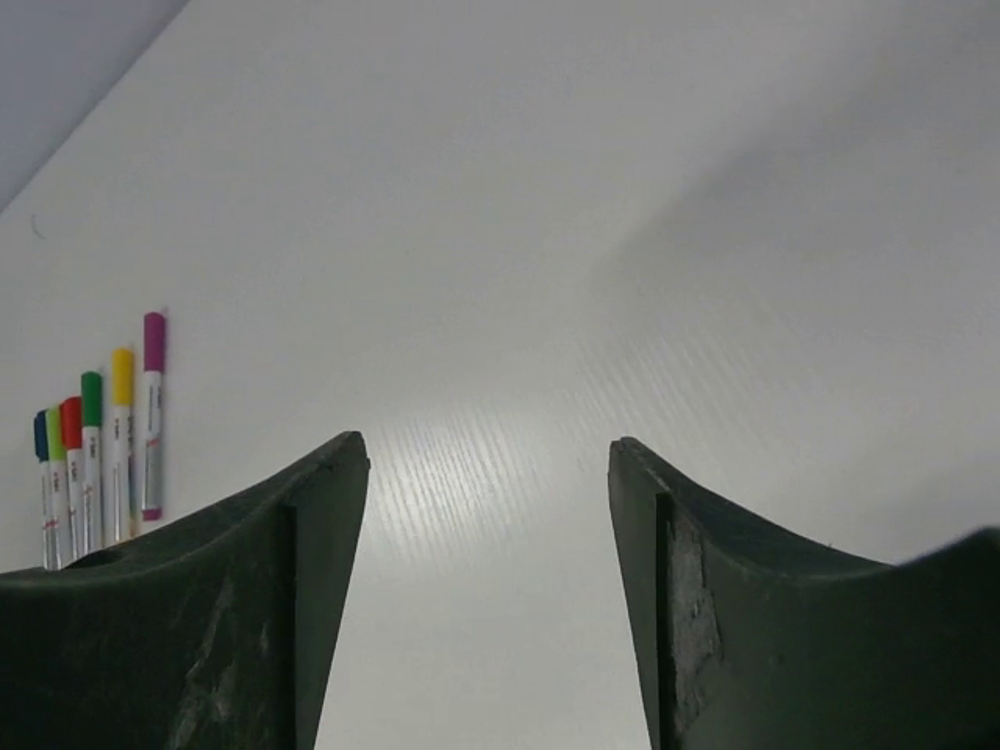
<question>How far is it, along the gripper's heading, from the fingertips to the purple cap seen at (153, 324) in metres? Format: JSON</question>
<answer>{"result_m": 0.210}</answer>
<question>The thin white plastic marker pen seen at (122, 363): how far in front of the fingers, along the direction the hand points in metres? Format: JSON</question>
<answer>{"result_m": 0.197}</answer>
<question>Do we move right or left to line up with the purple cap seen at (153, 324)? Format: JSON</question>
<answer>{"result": "left"}</answer>
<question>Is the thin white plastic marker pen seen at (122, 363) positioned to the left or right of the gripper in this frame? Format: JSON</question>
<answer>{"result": "left"}</answer>
